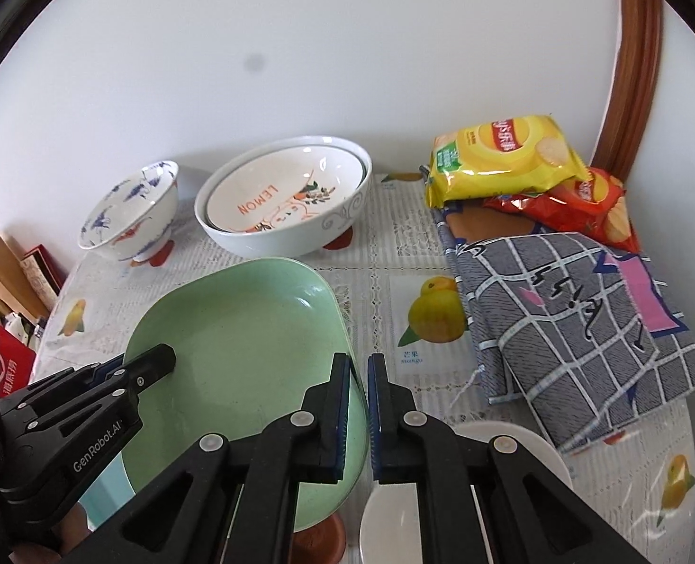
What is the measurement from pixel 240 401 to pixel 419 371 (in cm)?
13.6

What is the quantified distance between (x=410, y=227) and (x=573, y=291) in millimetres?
187

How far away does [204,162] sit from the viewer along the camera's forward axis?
0.39 meters

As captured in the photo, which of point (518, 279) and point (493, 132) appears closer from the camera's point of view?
point (518, 279)

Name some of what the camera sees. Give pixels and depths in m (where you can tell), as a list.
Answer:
- brown dish (320, 543)
- checked grey cloth (571, 316): 0.192 m
- white dish (536, 449)

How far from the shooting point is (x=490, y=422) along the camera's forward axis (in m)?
0.13

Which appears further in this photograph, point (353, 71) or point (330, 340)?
point (353, 71)

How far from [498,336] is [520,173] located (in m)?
0.18

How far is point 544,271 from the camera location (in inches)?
8.27

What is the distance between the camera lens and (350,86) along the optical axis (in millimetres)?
318

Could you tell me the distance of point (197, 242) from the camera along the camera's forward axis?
348 millimetres

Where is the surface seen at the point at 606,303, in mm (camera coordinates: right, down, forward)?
(237, 18, 190)

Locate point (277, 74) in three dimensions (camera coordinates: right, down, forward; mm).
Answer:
(-93, -268, 300)

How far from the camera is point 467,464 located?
0.06 meters

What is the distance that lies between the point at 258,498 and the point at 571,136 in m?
0.57

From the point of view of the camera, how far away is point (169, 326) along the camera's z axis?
6.35 inches

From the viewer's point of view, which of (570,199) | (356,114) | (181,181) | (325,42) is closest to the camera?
(570,199)

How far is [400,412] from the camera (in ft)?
0.26
